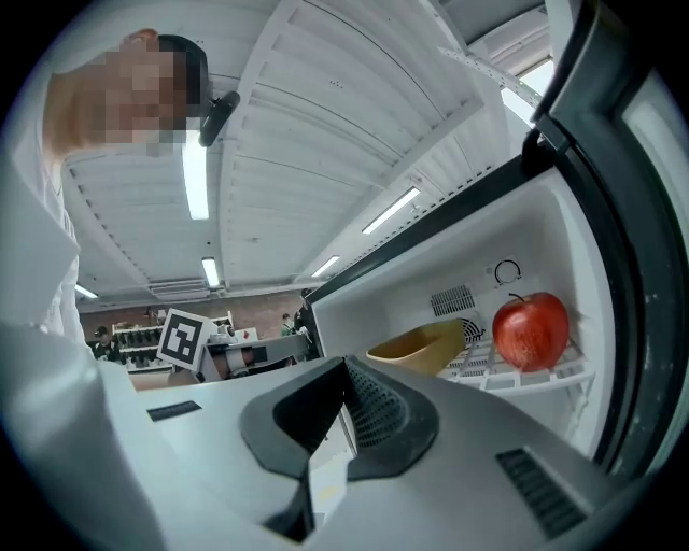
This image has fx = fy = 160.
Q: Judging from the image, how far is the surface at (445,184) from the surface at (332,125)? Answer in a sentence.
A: The estimated distance from the surface at (332,125) to the surface at (445,184) is 2.47m.
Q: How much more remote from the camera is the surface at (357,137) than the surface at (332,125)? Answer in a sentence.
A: Along the optical axis, the surface at (357,137) is offset behind the surface at (332,125) by 0.19m.
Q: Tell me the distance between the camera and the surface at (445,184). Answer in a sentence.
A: The range from the camera to the surface at (445,184) is 2.62m.
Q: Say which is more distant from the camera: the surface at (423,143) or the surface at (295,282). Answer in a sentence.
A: Of the two, the surface at (423,143) and the surface at (295,282), the farther is the surface at (295,282).
